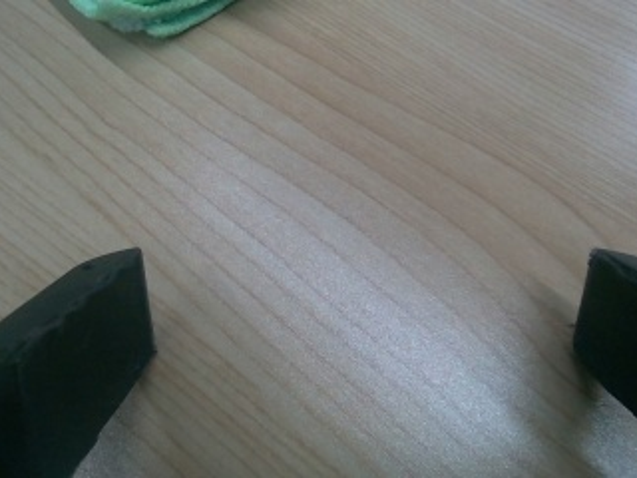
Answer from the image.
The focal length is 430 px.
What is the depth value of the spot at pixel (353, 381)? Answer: 9.2cm or so.
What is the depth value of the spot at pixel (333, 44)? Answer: 13.8cm or so.
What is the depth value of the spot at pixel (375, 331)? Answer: 9.7cm or so.
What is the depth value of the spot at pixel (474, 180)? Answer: 11.5cm or so.
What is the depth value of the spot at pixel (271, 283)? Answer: 10.2cm or so.
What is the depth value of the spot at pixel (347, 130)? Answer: 12.3cm or so.
